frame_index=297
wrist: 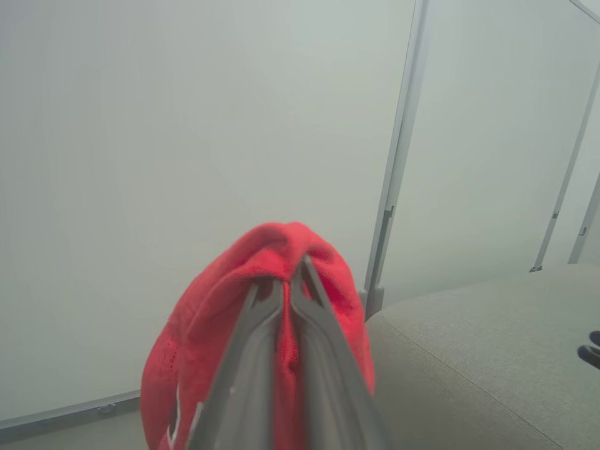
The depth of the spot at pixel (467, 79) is 91.5 centimetres.
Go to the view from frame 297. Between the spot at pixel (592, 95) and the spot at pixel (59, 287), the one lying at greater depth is the spot at pixel (592, 95).
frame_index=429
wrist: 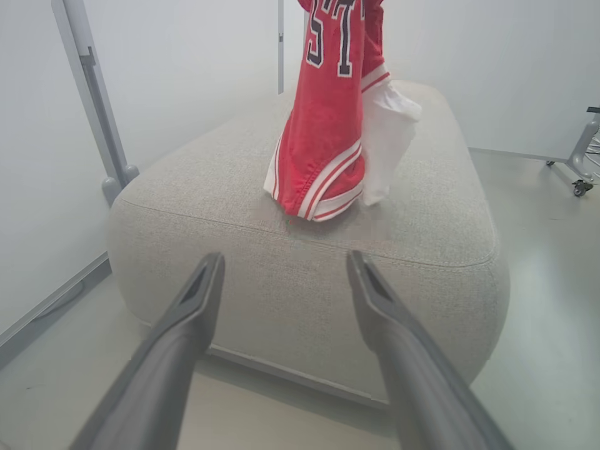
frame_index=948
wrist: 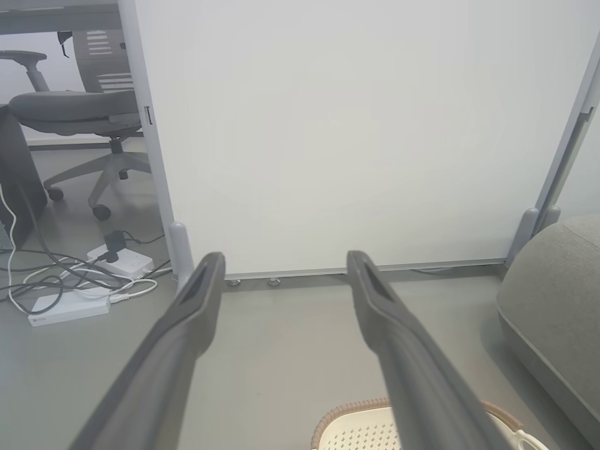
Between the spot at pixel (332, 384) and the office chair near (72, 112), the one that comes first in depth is the spot at pixel (332, 384).
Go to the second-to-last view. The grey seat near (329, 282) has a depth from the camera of 34.6 centimetres.
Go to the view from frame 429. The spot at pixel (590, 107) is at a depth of 118.7 centimetres.
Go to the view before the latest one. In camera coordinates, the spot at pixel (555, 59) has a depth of 115.1 centimetres.
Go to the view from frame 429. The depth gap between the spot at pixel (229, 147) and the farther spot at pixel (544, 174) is 85.6 centimetres.
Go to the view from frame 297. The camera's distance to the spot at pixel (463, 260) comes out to 121.2 centimetres.
